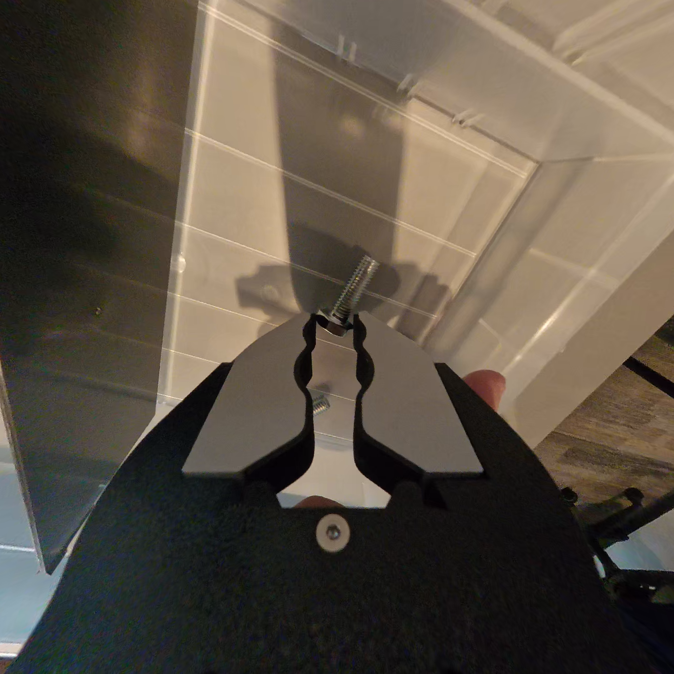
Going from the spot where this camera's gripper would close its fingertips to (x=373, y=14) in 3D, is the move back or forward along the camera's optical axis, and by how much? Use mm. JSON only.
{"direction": "back", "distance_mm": 72}

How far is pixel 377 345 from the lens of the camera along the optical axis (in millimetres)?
103

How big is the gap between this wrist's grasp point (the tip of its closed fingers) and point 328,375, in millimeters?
42

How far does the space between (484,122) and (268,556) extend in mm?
142

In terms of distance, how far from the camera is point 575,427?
142.0 cm

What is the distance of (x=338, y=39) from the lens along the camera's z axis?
0.290ft

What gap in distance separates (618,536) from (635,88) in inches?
111.03

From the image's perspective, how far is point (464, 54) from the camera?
0.072 m

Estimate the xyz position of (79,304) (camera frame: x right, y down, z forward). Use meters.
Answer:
(-0.071, -0.009, 0.078)

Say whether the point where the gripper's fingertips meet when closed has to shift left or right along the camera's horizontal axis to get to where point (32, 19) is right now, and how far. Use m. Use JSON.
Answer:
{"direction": "left", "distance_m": 0.050}

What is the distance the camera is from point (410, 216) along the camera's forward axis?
0.411 ft

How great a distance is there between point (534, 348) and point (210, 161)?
5.59 inches

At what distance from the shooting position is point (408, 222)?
127 mm

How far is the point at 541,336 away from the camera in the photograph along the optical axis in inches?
3.87

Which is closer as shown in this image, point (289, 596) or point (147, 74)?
point (289, 596)

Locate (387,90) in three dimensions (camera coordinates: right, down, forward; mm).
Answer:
(18, -90, 103)

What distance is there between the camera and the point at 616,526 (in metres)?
1.806

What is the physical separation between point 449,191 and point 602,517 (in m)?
2.799

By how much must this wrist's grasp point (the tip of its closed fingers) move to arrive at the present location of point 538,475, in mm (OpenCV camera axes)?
(45, 40, -81)

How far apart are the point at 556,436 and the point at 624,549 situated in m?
1.306

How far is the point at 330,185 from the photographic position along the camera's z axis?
118 millimetres

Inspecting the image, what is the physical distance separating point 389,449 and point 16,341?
87mm

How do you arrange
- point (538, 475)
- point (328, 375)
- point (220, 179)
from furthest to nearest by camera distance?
point (328, 375), point (220, 179), point (538, 475)

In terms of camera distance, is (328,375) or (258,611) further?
(328,375)

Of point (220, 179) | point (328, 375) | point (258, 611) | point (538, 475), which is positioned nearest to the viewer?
point (258, 611)

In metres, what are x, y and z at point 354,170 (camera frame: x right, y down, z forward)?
(0.007, -0.068, 0.116)
